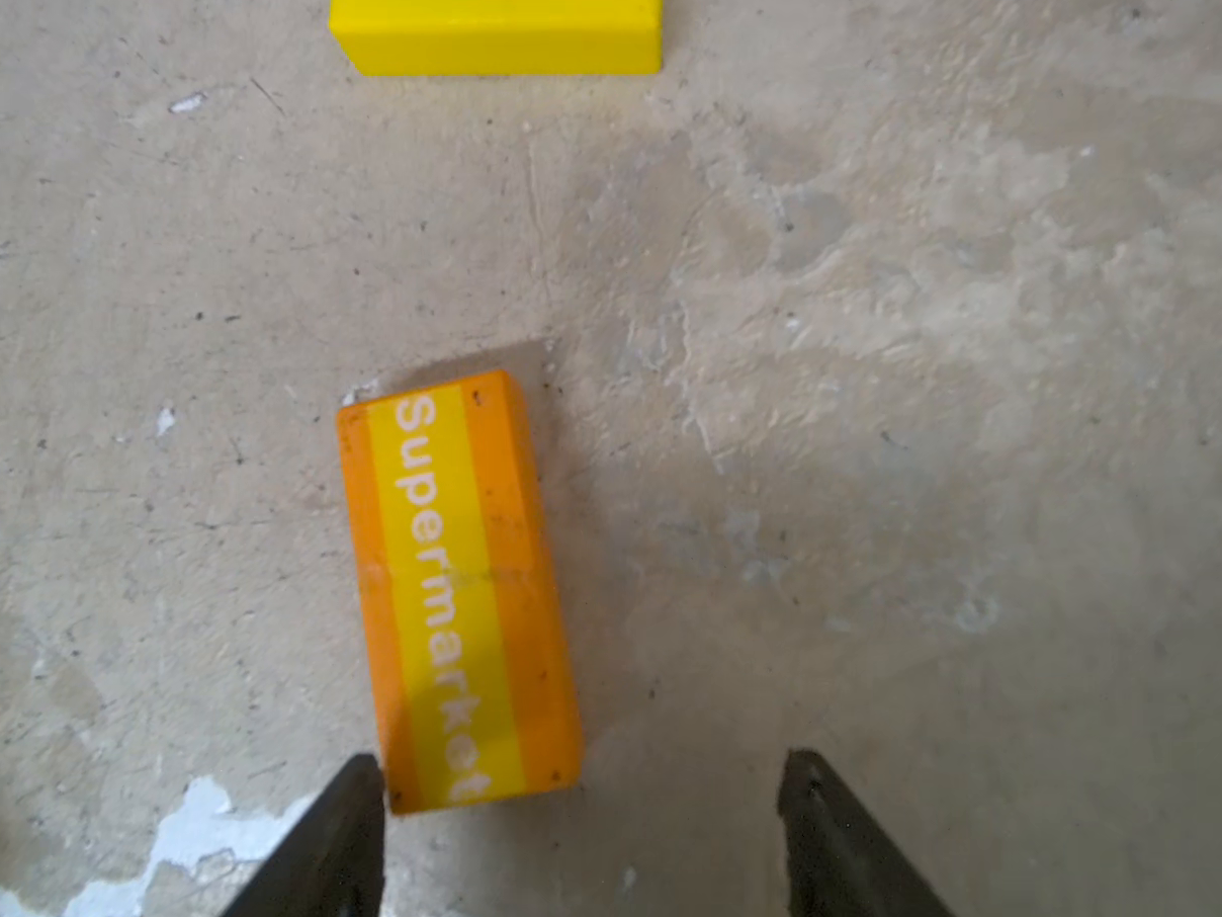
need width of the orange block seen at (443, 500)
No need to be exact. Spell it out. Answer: one inch
